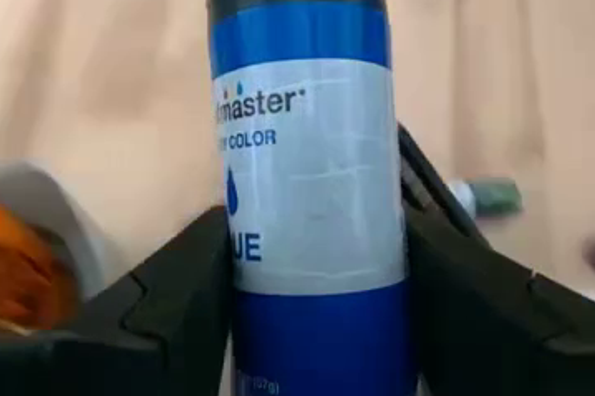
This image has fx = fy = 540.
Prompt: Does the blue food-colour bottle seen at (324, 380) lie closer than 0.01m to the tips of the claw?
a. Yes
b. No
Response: b

